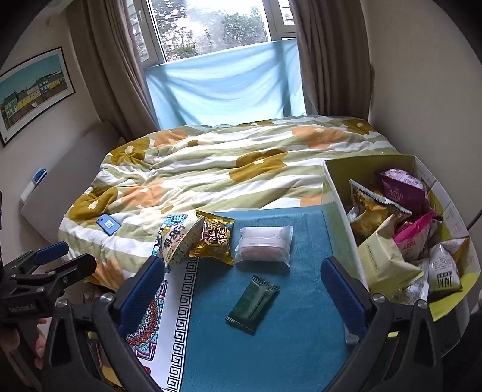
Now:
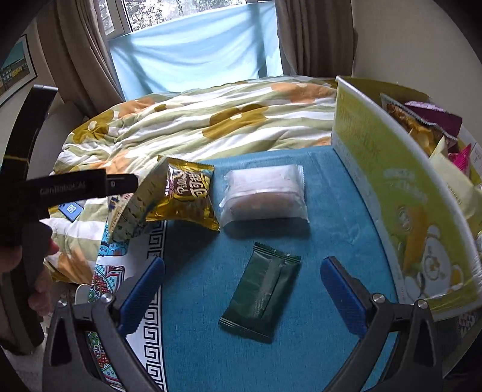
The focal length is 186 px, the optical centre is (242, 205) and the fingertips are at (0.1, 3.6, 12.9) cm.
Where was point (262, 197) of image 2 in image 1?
[260, 248]
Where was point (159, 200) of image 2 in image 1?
[197, 243]
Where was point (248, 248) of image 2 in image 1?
[249, 278]
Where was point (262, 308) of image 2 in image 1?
[251, 313]
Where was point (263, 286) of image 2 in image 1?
[254, 301]
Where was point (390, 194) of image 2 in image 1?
[341, 254]
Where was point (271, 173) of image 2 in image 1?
[269, 232]
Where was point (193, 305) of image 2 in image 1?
[211, 308]
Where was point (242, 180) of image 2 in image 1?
[250, 236]
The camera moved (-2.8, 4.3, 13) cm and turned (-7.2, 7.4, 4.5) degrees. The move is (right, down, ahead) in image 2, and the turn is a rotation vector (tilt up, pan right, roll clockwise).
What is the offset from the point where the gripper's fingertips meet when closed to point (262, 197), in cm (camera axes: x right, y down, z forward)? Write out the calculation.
Match in image 1: (260, 248)
Lens distortion: too large to triangulate
Depth ≈ 19.9 cm
Right of the camera = (x − centre x) × depth / focal length = (262 − 242) × 19.9 / 186 = 2.1 cm
Down from the camera = (y − centre y) × depth / focal length = (197 − 205) × 19.9 / 186 = -0.9 cm
Offset = (right, down, depth) − fingertips = (2.1, -0.9, 19.9) − (0.1, 3.6, 12.9) = (2.0, -4.5, 7.0) cm
Between the fingers? no
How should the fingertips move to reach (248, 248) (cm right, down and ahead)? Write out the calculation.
Match in image 1: (249, 278)
Lens distortion: small
With the camera's turn undone = (249, 278) rotated by (7.2, -7.4, -4.5) degrees = (230, 252)
Disparity in x = 230 − 248 = -18 px
Pixels from centre = 230 − 242 = -12 px
Depth = (focal length × move right − pixels from centre × move ahead) / disparity = (186 × (-2.8) − (-12) × 13) / (-18) = (-520.8 − (-156)) / (-18) = -364.8 / (-18) = 20.3 cm
Right of the camera = (x − centre x) × depth / focal length = (248 − 242) × 20.3 / 186 = 0.7 cm
Down from the camera = (y − centre y) × depth / focal length = (248 − 205) × 20.3 / 186 = 4.7 cm
Offset = (right, down, depth) − fingertips = (0.7, 4.7, 20.3) − (0.1, 3.6, 12.9) = (0.6, 1.1, 7.4) cm
Between the fingers? no
